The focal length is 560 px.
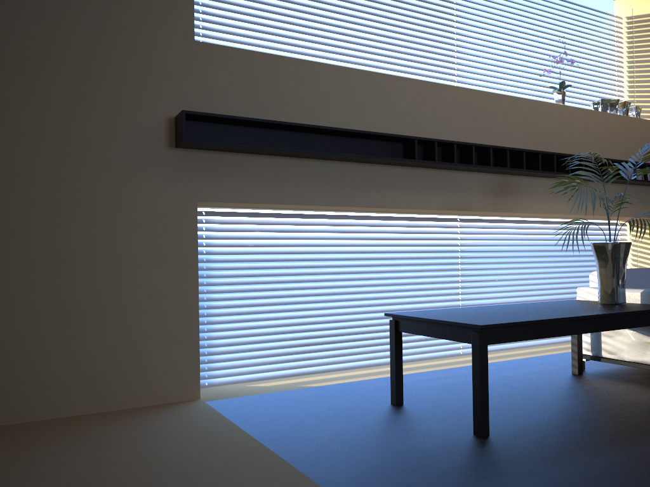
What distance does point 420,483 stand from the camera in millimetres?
2400

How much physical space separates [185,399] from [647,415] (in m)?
2.95

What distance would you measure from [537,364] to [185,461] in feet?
11.3

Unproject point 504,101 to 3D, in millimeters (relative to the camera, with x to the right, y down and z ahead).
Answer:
(1736, -1518, 5428)

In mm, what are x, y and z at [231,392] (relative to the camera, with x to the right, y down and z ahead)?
(-688, 990, 4137)

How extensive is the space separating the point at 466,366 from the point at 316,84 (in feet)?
9.01

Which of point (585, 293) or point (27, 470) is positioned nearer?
point (27, 470)

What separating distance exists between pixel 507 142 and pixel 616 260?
1.82 metres

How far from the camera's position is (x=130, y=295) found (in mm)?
3751

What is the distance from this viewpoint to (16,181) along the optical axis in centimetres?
344

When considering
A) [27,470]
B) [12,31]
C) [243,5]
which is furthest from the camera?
[243,5]

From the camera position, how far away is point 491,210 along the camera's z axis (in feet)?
17.5

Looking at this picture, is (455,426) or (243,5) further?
(243,5)

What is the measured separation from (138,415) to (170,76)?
2.28m

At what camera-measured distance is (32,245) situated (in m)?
3.48

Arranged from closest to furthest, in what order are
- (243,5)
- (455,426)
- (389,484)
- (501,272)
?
(389,484) → (455,426) → (243,5) → (501,272)

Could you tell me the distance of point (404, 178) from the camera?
484 centimetres

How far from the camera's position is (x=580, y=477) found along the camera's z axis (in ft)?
7.98

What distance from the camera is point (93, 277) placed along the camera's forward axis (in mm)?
3643

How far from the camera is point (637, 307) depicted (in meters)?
3.87

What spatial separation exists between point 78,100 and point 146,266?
3.77 feet

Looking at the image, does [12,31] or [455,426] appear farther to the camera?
[12,31]

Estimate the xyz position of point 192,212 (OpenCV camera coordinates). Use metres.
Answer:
(-0.93, -0.33, 3.96)
